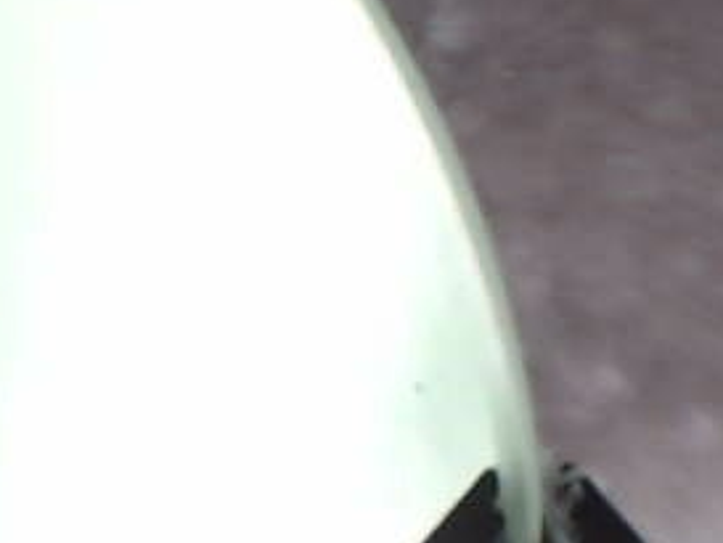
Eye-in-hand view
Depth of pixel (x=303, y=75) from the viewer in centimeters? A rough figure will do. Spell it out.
fourteen centimetres
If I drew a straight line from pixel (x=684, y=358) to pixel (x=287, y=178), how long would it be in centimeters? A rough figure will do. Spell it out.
fifteen centimetres
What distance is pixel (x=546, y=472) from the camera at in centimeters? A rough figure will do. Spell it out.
thirteen centimetres
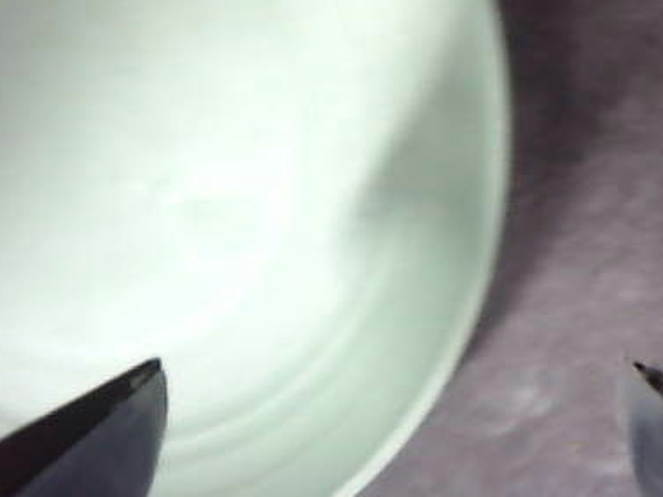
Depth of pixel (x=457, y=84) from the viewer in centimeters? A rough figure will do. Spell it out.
fourteen centimetres
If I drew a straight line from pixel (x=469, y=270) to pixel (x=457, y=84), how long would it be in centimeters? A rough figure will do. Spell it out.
three centimetres
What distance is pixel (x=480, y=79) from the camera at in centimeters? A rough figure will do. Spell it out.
thirteen centimetres
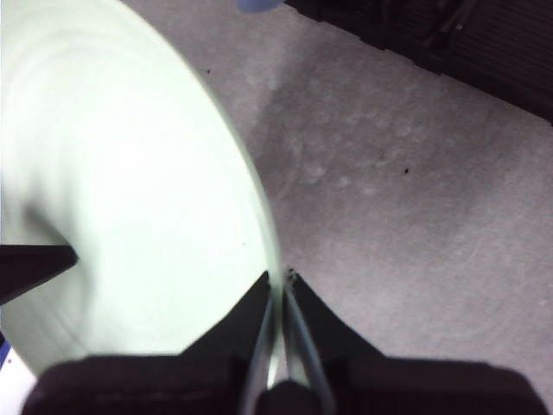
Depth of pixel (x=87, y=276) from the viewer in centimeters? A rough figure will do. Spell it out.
twenty centimetres
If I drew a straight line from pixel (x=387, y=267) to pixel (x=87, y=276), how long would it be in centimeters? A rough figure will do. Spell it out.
twenty-four centimetres
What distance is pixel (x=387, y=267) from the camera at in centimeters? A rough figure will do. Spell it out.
thirty-four centimetres
